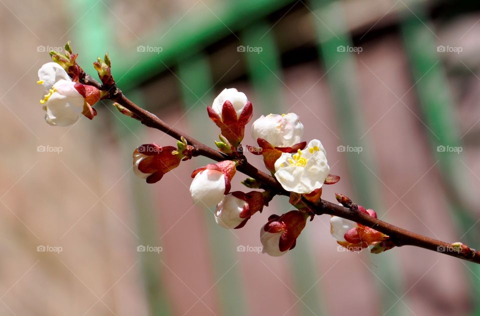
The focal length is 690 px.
Input: Depth to the point at 287,242, please.
Output: The depth is 16.2 cm.
Input: How far is the white blossom located at 303,168 from where the picture was taken?
Output: Roughly 15.0 cm from the viewpoint.
Input: Distance of the point at 212,172 from the lens?
Output: Somewhere near 15.4 cm.
